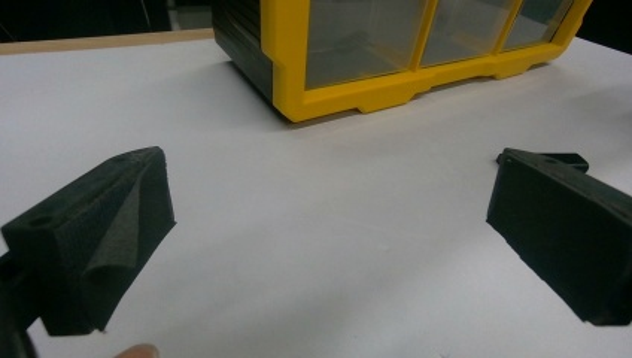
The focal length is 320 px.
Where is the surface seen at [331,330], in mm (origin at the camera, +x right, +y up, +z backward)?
(7, -64, -137)

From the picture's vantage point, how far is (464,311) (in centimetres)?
14.9

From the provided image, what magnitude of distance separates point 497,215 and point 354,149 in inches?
6.11

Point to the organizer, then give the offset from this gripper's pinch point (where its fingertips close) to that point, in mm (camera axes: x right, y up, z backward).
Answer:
(388, 60), offset (56, 95, -163)

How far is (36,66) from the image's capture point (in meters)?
0.29

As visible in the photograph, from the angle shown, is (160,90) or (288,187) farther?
(160,90)

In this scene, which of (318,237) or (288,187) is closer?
(318,237)

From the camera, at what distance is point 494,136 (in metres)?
0.27

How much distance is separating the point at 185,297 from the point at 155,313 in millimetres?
13

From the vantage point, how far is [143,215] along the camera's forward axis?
2.96 inches

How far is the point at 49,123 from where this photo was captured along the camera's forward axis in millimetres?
229

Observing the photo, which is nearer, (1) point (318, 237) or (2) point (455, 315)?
(2) point (455, 315)

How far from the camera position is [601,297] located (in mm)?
60

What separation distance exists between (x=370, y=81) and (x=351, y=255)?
16.2cm

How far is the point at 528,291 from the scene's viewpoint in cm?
15.9

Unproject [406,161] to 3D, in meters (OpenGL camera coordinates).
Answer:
(0.064, 0.013, -0.232)

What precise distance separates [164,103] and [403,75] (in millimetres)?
204

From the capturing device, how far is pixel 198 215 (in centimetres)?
17.8
